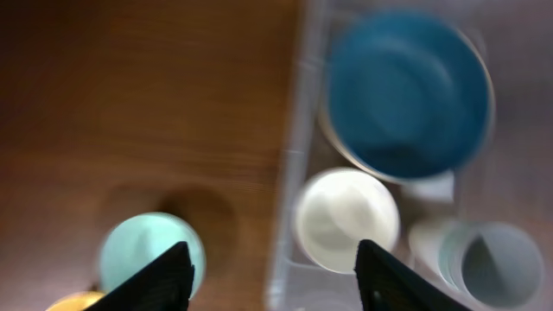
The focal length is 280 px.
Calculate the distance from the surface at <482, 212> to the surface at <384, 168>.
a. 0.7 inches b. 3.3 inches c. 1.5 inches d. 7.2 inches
d.
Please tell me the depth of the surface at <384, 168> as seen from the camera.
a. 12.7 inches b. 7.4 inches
a.
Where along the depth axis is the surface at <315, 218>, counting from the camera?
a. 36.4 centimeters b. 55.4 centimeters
a.
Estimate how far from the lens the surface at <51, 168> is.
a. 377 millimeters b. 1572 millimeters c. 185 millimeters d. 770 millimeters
a.
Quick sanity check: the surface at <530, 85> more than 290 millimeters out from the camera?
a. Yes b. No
a.
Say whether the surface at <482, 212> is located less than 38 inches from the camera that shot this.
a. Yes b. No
a.
